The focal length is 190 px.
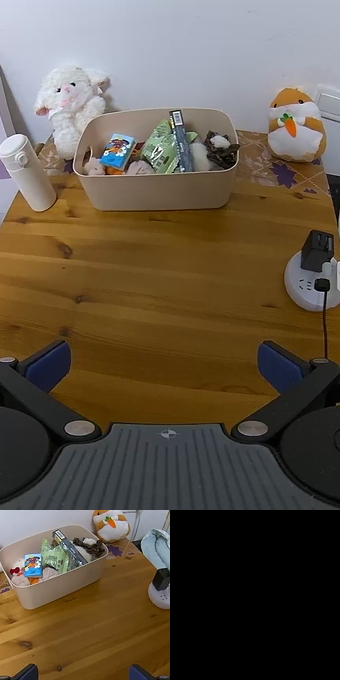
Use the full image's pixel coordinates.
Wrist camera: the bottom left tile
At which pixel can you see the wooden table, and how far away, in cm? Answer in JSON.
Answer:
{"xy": [84, 639], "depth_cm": 52.0}

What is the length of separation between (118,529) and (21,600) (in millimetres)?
472

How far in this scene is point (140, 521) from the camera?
0.864 meters

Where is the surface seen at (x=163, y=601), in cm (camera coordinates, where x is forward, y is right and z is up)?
(58.8, 26.4, -1.6)

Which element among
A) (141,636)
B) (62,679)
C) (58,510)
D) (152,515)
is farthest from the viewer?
(152,515)

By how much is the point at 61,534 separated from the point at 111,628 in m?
0.335

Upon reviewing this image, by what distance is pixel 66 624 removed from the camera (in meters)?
0.548

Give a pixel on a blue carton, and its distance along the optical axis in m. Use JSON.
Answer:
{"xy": [33, 569], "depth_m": 0.542}

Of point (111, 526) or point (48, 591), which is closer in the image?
point (48, 591)

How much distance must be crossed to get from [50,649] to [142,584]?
0.416 m

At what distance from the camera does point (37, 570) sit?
1.777 feet

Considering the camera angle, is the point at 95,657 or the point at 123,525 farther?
the point at 123,525

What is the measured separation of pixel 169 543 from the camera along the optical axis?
86.0 centimetres

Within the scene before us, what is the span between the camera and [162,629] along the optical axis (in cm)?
56.6

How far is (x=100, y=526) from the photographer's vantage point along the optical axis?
2.420 feet

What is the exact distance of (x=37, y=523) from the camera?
67.6 cm

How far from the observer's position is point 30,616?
0.557 m

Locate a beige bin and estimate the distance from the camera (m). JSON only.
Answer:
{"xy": [59, 584], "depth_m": 0.519}

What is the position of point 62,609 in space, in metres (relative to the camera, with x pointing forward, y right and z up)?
(0.578, -0.071, -0.046)

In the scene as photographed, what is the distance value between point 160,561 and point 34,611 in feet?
2.165
